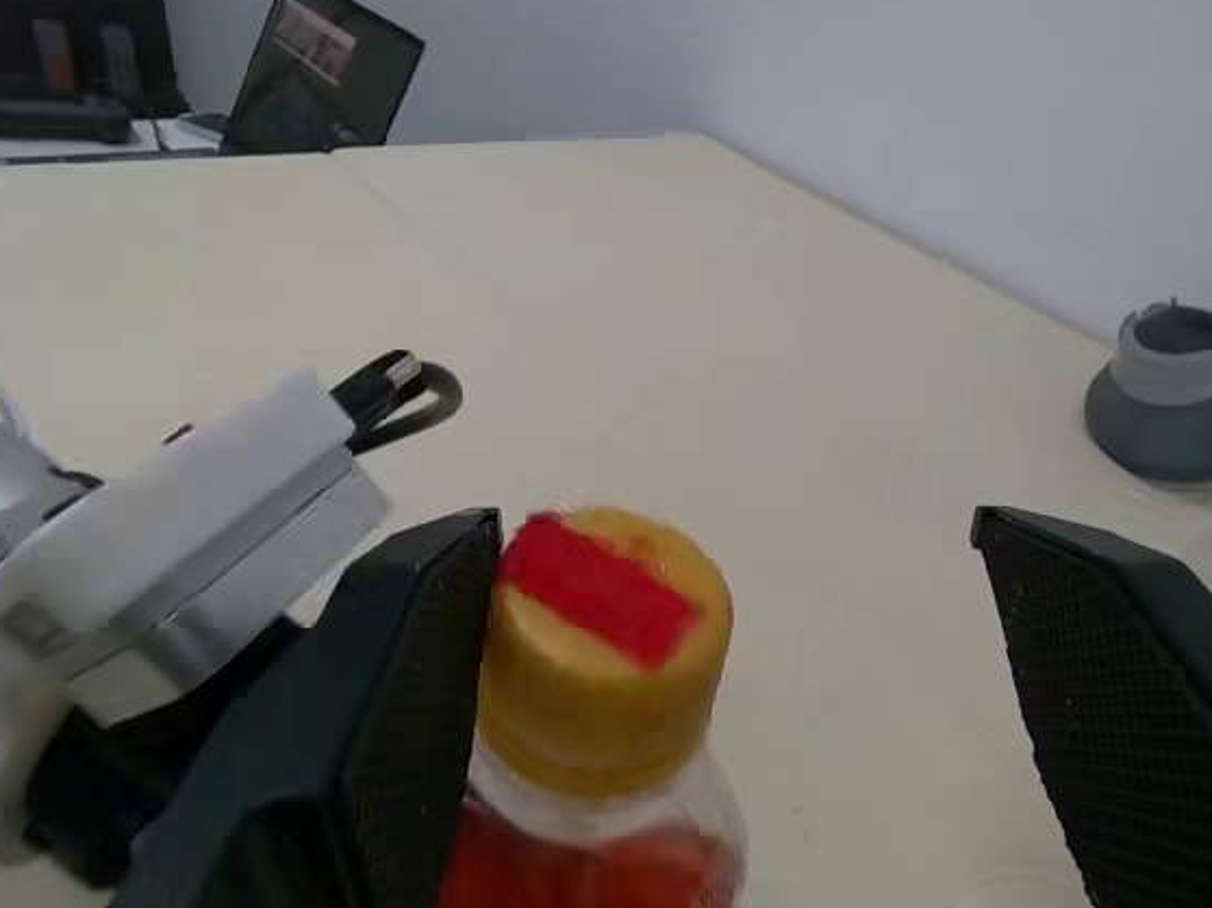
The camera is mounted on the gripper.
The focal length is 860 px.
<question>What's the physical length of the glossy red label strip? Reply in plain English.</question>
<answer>Somewhere around 23 mm.</answer>
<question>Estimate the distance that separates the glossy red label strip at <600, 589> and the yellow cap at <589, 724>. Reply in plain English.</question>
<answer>14 mm</answer>
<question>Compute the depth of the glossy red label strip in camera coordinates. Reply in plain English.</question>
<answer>96 mm, roughly.</answer>
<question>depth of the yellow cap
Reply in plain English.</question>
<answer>I'd say 91 mm.</answer>
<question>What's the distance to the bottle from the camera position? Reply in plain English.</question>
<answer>Roughly 103 mm.</answer>
